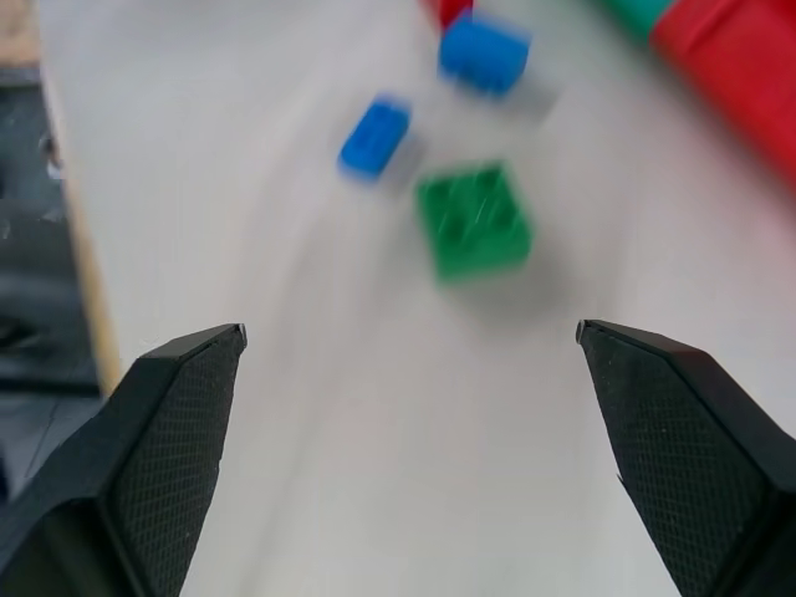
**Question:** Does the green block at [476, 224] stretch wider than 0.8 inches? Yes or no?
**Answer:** yes

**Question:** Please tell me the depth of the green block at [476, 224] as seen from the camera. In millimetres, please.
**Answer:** It's 156 millimetres away.

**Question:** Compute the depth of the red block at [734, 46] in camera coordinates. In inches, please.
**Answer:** About 6.3 inches from the camera.

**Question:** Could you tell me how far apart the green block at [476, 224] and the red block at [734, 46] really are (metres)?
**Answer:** The distance is about 0.104 metres.

